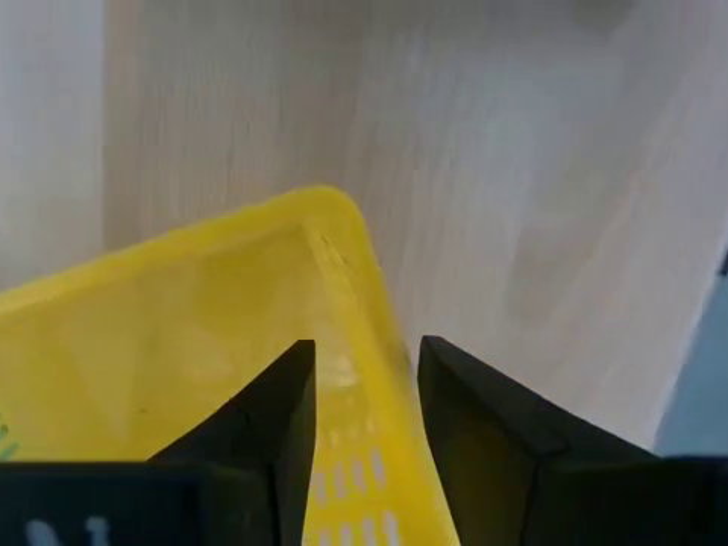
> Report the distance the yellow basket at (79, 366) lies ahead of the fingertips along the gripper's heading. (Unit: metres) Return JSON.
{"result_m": 0.056}
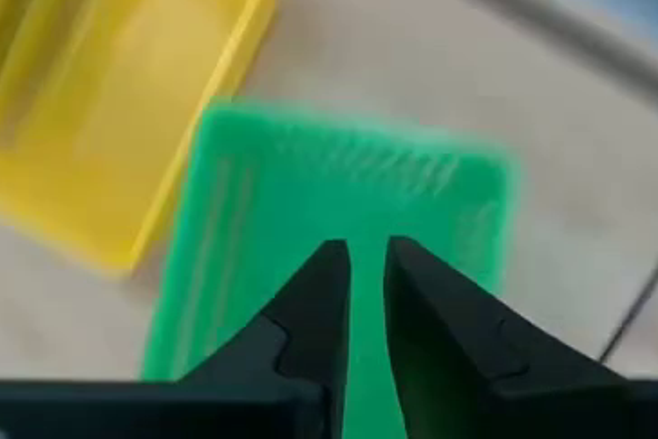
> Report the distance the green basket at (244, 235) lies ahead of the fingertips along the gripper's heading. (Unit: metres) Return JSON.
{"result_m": 0.110}
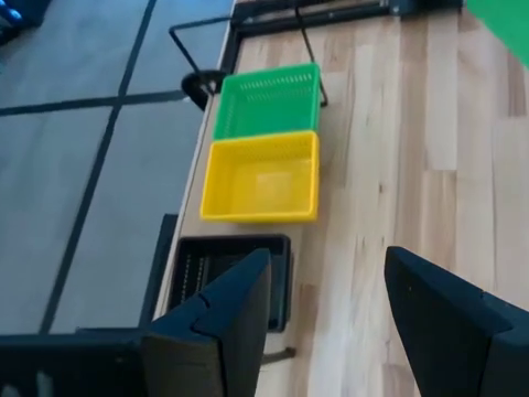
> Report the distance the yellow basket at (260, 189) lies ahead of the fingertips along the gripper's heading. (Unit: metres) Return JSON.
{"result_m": 0.413}
